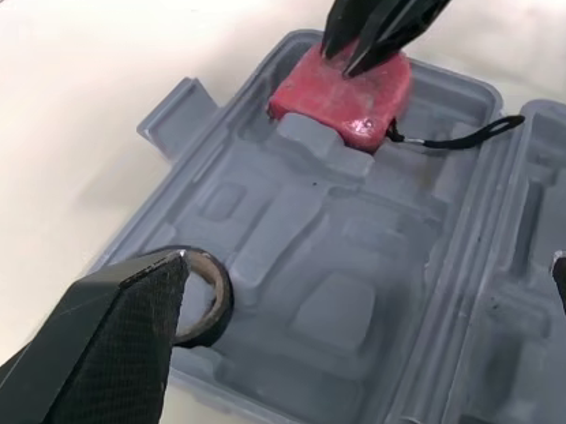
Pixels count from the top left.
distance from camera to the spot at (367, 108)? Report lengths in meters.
0.247 meters.
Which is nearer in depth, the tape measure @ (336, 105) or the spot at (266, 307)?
The spot at (266, 307).
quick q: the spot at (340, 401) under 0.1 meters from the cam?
No.
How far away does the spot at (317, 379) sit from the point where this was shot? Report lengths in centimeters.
18.0 centimeters.
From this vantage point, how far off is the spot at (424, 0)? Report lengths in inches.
8.9 inches.
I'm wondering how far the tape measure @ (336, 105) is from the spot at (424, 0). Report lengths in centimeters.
5.9 centimeters.
